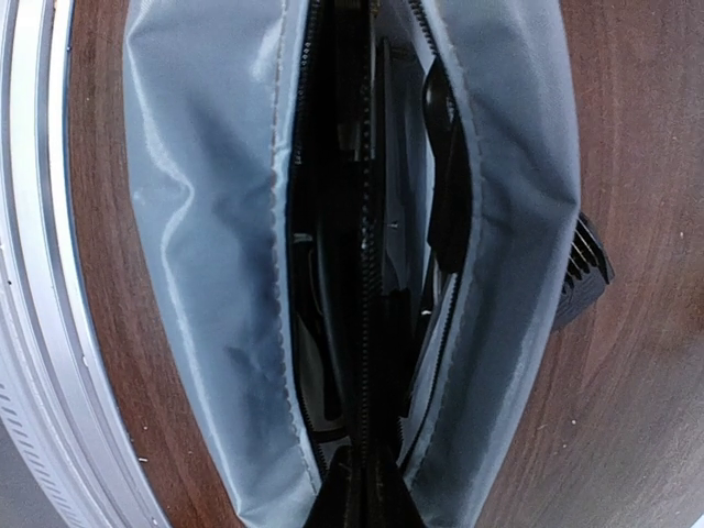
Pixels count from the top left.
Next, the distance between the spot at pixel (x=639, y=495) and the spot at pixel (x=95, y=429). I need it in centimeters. 46.1
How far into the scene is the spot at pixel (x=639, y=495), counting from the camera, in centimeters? 24.1
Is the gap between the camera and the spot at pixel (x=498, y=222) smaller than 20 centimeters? yes
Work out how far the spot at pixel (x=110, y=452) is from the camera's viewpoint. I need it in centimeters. 18.4
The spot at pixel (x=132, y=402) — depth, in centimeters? 17.1
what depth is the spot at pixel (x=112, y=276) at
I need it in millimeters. 148
